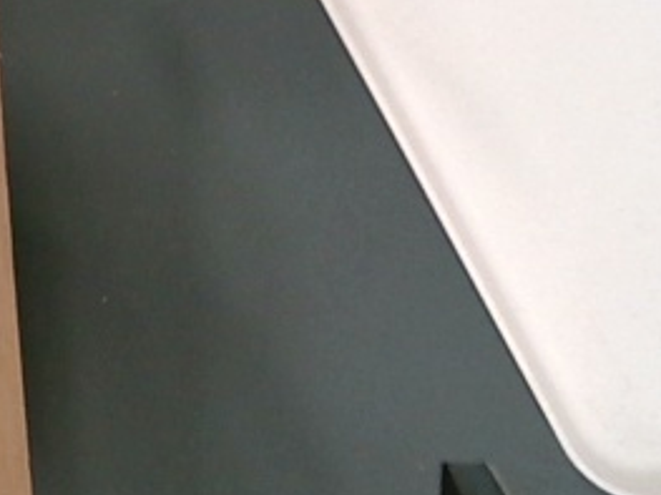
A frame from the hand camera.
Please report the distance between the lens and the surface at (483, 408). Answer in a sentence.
The distance between the lens and the surface at (483, 408) is 15.1 inches.
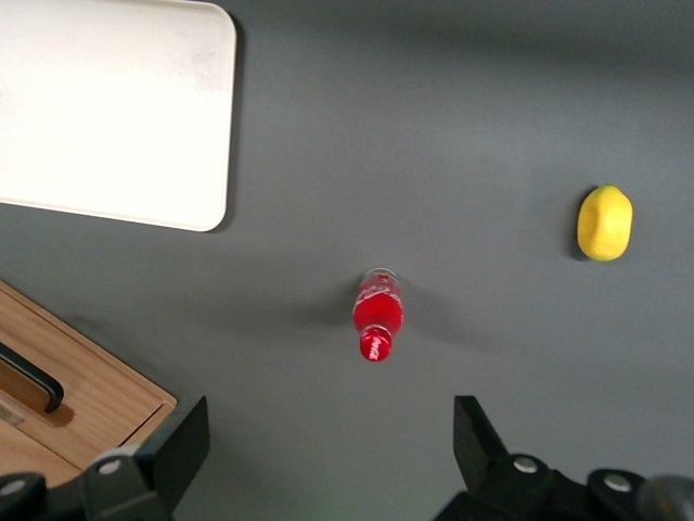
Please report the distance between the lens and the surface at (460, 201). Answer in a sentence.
The distance between the lens and the surface at (460, 201) is 20.0 inches.
